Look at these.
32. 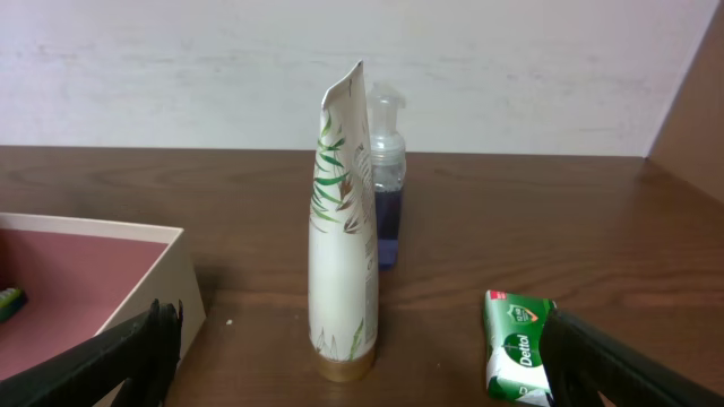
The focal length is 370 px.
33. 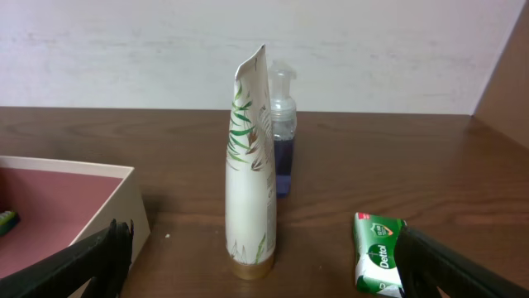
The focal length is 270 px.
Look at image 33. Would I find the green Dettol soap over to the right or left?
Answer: right
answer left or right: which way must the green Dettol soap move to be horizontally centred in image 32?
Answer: left
